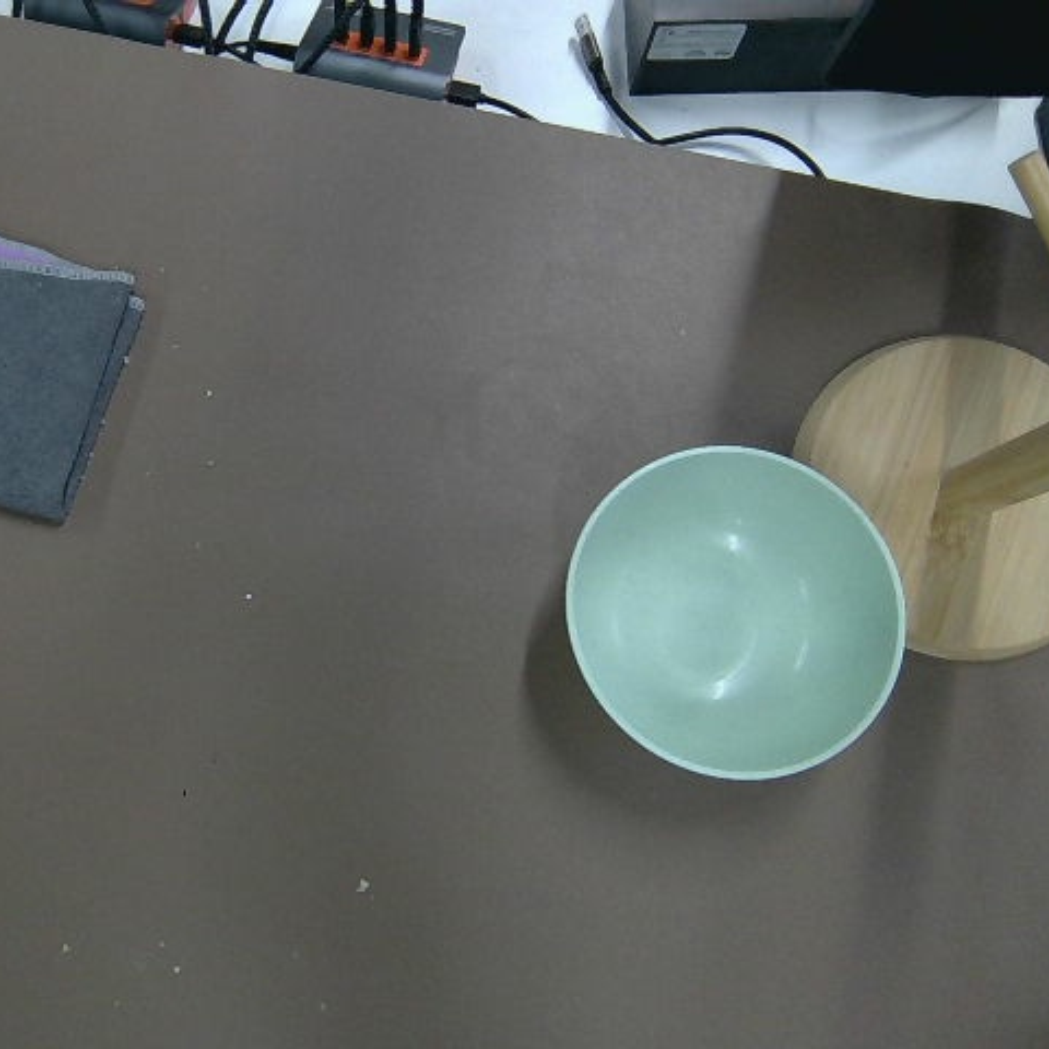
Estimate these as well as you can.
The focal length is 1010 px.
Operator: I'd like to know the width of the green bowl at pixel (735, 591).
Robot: 5 in
